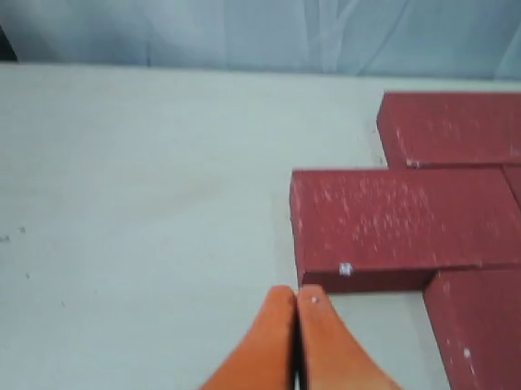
vertical gripper-frame offset to the brick located at (510, 326) in centimeters?
17.2 cm down

how far left or right do the fingers have to go to be in line with the brick located at (510, 326)
Measure in centimeters.
19.0 cm to the right

